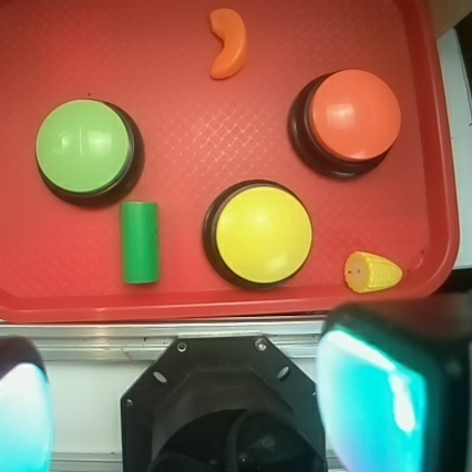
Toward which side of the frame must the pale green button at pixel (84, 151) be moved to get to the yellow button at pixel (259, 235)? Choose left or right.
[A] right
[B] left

[A]

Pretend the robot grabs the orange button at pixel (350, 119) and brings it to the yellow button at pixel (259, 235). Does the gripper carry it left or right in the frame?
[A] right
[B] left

[B]

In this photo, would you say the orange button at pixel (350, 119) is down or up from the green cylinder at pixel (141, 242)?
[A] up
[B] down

[A]

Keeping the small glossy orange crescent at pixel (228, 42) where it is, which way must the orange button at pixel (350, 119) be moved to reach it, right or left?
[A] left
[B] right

[A]

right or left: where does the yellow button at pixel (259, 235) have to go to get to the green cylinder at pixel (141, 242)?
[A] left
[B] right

[A]

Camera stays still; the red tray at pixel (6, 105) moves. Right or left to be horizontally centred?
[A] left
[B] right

[B]

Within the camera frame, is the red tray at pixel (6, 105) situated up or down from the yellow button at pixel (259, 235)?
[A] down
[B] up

[B]

